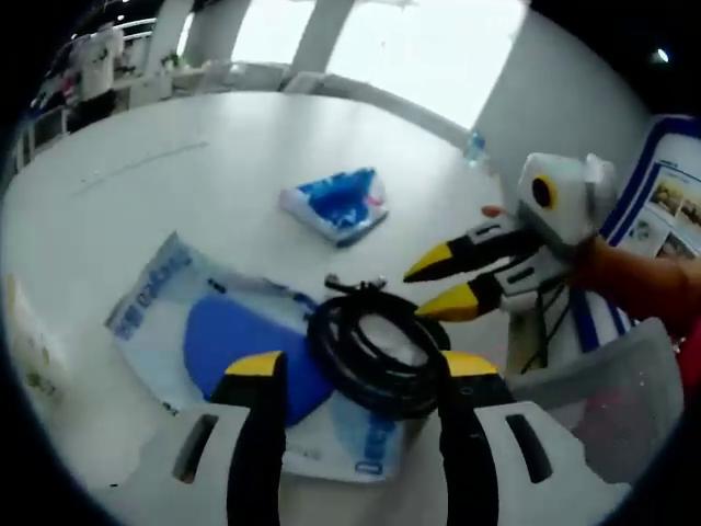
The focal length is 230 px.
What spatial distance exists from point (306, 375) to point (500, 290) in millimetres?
146

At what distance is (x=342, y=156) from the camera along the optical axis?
0.455 m

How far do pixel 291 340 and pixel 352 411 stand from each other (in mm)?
63

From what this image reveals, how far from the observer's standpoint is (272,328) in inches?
5.89

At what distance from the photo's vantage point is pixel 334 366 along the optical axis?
0.417 feet

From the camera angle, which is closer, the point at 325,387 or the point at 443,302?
the point at 325,387

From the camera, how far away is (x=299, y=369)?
0.434 feet

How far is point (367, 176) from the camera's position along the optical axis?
1.013 feet

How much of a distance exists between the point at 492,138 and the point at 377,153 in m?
1.799

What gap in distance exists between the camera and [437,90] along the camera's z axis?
1711 mm

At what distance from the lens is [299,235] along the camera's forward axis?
0.790ft

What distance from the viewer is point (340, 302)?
0.176 meters

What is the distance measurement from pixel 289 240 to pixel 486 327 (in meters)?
0.243

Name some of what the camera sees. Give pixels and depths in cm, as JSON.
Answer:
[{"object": "pouch", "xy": [181, 328], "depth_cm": 11.9}]

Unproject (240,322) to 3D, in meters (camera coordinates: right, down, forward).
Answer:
(-0.083, 0.045, 0.141)

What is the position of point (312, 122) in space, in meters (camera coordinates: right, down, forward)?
(-0.143, -0.409, 0.610)

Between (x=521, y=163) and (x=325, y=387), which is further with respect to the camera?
(x=521, y=163)

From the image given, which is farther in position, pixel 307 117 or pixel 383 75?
pixel 383 75
